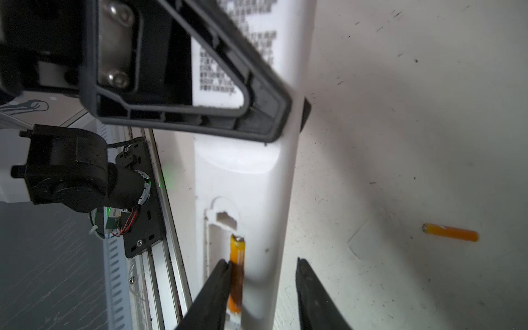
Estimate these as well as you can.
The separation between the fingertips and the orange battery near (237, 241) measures 20 mm.
